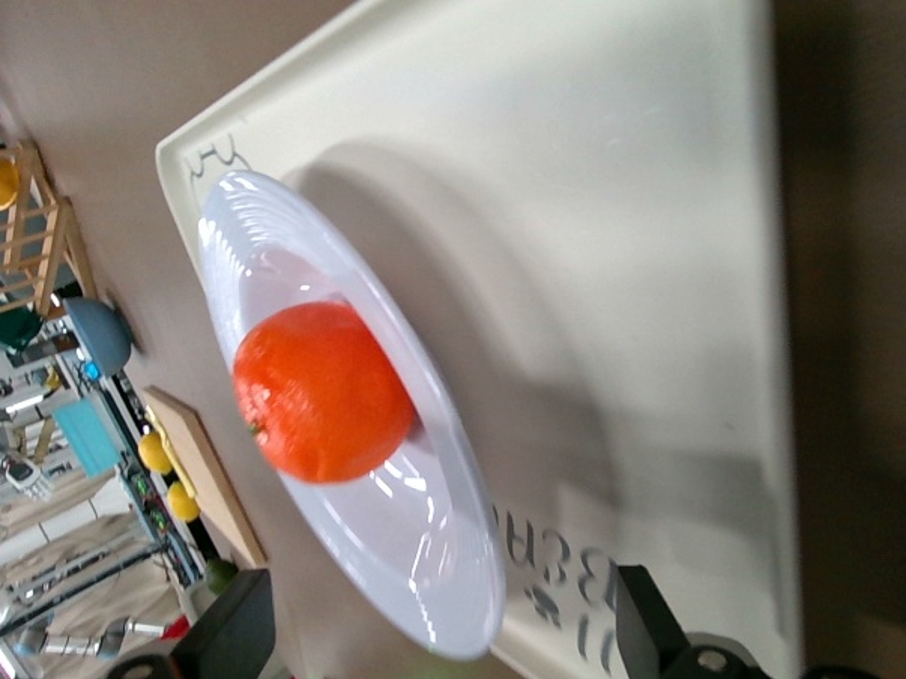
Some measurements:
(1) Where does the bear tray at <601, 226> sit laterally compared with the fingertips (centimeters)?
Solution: To be in line with the bear tray at <601, 226>, the fingertips should slide 4.0 cm right.
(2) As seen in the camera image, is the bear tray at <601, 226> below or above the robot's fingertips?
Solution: In the camera image, the bear tray at <601, 226> is above the robot's fingertips.
